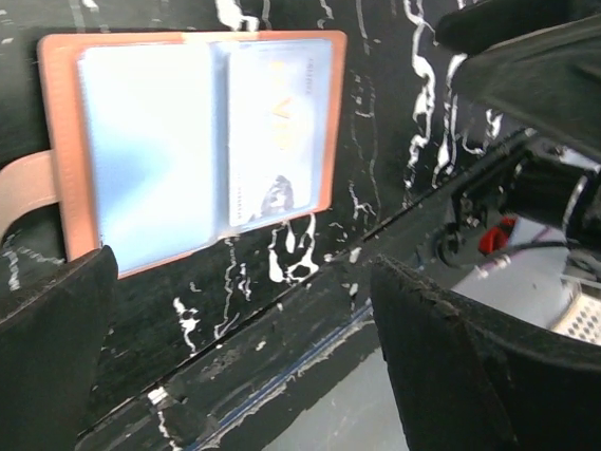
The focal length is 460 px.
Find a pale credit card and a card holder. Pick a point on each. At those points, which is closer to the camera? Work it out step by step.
Pale credit card: pixel (278, 87), depth ≈ 22.3 cm
Card holder: pixel (193, 115), depth ≈ 20.0 cm
Comparison: 20.0 < 22.3
Closer: card holder
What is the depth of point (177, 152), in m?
0.20
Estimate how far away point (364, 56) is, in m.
0.27
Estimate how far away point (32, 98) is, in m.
0.17
